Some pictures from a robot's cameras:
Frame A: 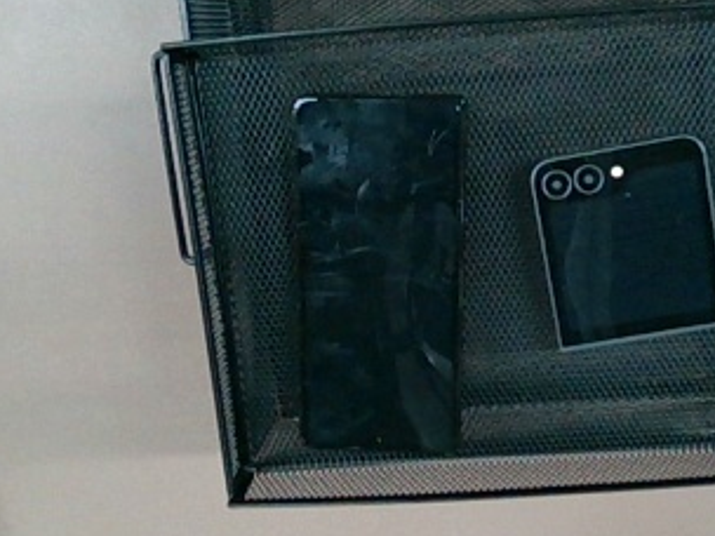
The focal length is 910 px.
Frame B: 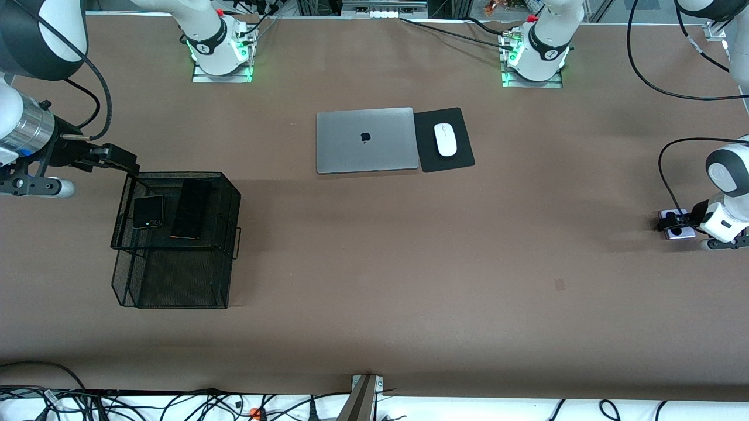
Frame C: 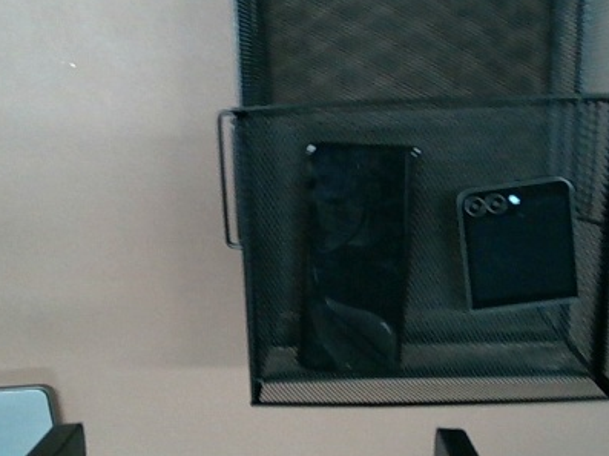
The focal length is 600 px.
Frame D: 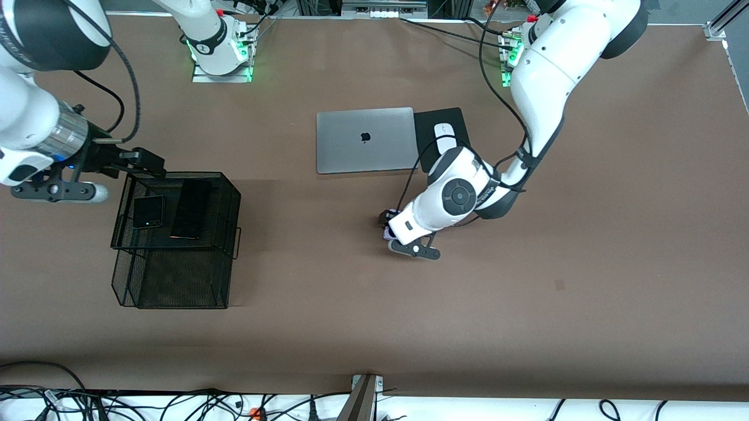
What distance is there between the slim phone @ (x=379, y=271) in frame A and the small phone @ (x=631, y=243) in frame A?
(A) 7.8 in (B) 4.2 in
(B) 4.2 in

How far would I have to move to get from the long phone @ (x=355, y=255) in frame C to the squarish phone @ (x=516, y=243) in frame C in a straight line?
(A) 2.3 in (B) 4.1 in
(B) 4.1 in

